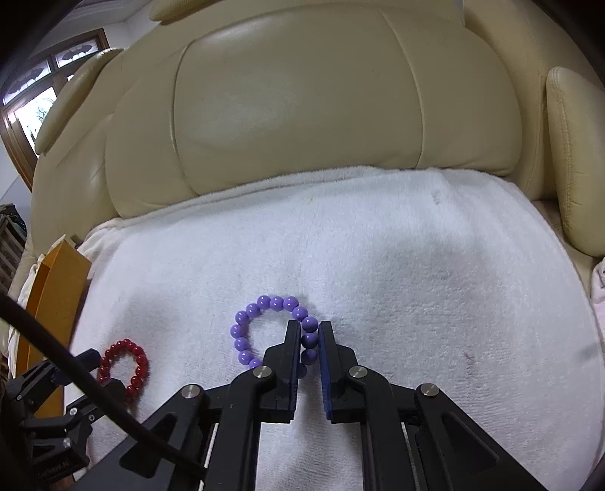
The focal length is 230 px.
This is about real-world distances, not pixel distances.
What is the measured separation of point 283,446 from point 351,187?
0.216 metres

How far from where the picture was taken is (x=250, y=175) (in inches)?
9.42

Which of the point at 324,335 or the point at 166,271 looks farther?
the point at 166,271

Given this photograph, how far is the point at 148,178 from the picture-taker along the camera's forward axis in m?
0.253

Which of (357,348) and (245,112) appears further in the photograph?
(245,112)

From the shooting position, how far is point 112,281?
211 millimetres

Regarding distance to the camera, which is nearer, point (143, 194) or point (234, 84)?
point (234, 84)

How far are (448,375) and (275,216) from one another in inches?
7.23

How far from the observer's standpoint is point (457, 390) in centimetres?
9.1

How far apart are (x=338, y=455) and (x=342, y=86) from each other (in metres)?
0.294

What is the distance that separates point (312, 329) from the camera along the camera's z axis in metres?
0.128

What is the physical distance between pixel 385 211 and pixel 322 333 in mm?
122

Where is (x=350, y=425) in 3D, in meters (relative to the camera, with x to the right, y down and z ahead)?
(0.023, 0.082, 0.098)

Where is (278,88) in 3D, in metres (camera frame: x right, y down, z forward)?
(-0.028, -0.184, 0.187)

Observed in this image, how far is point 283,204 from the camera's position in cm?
21.7

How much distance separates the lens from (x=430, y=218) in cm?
16.8

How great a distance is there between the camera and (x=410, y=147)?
0.678 ft

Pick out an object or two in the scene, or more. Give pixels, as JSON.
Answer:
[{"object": "purple bracelet", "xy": [264, 329]}]
